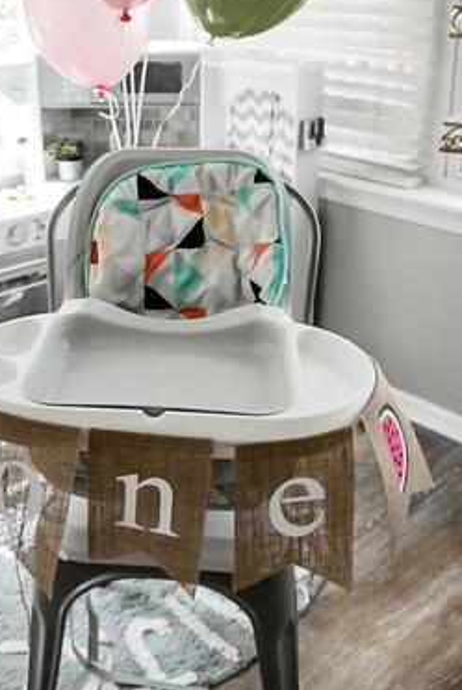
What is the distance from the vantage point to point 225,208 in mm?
1632

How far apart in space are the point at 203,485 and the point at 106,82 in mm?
1003

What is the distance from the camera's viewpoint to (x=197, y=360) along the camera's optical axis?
1430 millimetres

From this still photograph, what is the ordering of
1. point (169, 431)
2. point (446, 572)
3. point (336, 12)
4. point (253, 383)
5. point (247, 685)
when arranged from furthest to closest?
1. point (336, 12)
2. point (446, 572)
3. point (247, 685)
4. point (253, 383)
5. point (169, 431)

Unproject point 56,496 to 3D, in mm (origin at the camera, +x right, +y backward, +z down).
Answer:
(-241, -1198, 206)

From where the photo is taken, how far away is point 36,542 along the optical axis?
1.21m

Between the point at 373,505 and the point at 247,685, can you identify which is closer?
the point at 247,685

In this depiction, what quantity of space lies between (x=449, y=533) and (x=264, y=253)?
43.9 inches

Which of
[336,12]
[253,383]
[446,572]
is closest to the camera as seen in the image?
[253,383]

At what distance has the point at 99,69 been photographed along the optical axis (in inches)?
68.3

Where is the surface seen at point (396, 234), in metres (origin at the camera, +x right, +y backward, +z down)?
(0.52, -2.74, -0.35)

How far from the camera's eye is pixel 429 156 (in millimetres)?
2704

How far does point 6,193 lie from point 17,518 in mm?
2029

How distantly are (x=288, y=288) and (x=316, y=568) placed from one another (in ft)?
2.00

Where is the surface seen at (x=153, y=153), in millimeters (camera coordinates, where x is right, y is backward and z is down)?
(-153, -1659, -380)

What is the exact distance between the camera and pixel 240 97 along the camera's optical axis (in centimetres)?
275

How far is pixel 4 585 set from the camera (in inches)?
83.3

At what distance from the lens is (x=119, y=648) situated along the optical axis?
1957 millimetres

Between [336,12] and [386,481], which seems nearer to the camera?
[386,481]

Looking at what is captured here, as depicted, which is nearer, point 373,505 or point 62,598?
point 62,598

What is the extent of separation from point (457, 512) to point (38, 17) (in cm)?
169

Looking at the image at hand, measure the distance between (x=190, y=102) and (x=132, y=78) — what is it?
345mm

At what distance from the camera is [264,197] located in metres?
1.63
